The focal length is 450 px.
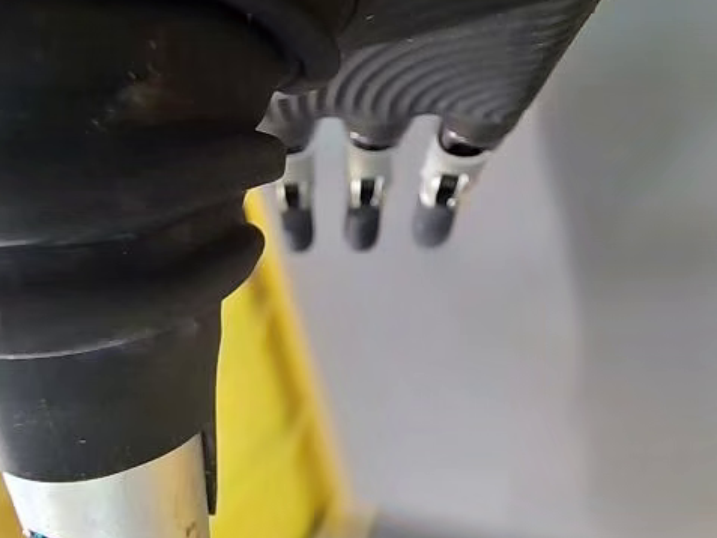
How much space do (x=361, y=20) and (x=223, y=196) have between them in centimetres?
3.5

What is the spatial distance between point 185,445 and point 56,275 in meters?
0.042

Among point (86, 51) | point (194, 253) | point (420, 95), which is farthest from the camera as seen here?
point (420, 95)

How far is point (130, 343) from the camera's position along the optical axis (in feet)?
0.199

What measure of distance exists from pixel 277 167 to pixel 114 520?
2.71 inches

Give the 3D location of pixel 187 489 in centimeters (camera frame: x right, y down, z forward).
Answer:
(-3.2, 4.2, 8.1)

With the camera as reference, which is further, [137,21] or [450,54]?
[450,54]

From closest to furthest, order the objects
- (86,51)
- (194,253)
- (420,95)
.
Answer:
1. (86,51)
2. (194,253)
3. (420,95)

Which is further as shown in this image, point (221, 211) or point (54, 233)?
point (221, 211)

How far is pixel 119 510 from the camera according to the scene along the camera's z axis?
0.244 ft

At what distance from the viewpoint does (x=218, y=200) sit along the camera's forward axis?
0.207 ft

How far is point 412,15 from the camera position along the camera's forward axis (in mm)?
74

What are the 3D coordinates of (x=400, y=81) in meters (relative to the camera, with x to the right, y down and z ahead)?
(0.008, -0.037, 0.095)

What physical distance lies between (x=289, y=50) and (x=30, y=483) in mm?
80

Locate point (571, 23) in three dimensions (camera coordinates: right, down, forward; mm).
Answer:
(36, -41, 84)

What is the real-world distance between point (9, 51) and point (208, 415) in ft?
0.208

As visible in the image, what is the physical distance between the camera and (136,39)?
4.7 centimetres

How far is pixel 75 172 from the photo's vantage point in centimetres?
4.6

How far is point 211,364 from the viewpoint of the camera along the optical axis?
7.7 centimetres

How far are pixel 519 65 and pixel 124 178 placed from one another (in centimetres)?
7.7

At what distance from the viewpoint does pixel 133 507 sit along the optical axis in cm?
7.5

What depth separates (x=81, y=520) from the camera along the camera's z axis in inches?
2.87

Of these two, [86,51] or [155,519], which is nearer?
[86,51]
